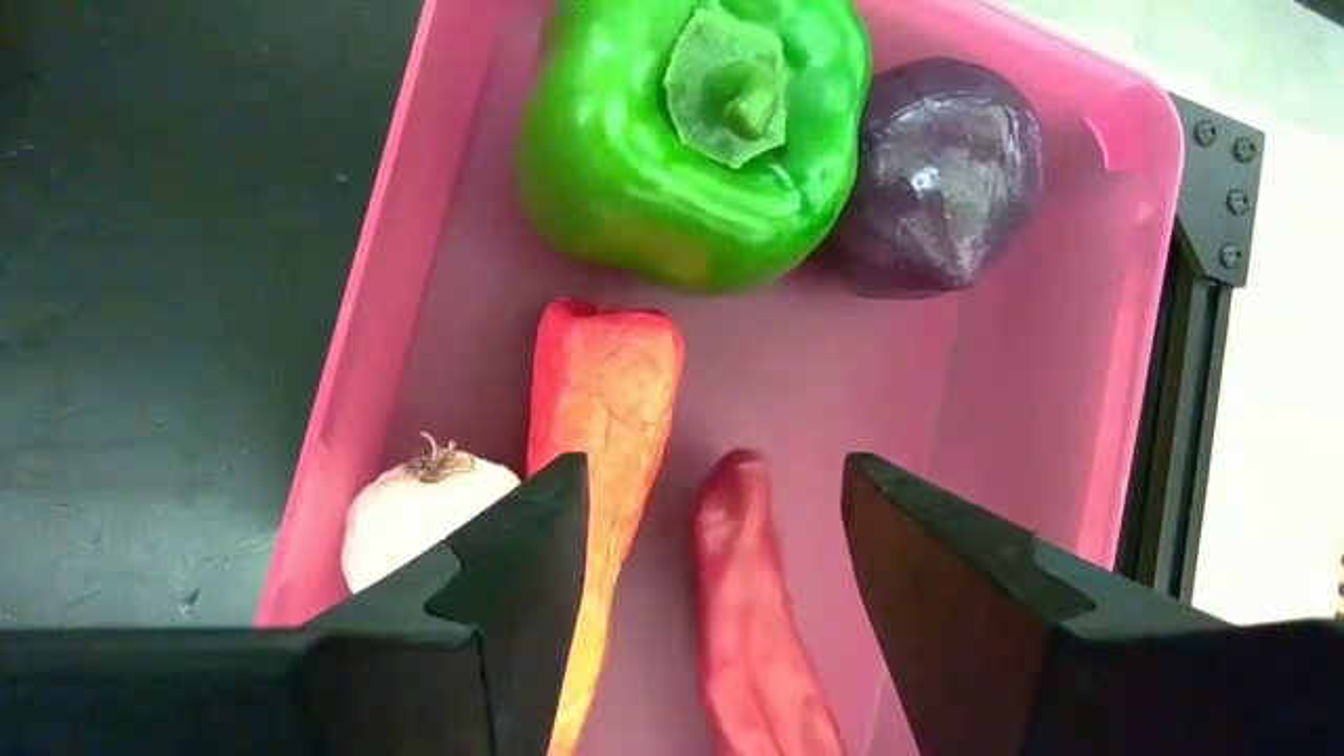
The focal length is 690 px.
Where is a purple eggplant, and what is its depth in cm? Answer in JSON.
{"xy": [946, 198], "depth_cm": 16.8}
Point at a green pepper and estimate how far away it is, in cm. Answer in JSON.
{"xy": [687, 143], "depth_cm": 13.4}
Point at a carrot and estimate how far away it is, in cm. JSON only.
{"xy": [610, 355], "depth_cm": 16.5}
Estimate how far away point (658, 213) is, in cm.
13.8
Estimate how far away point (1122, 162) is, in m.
0.189
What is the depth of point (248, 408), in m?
0.178
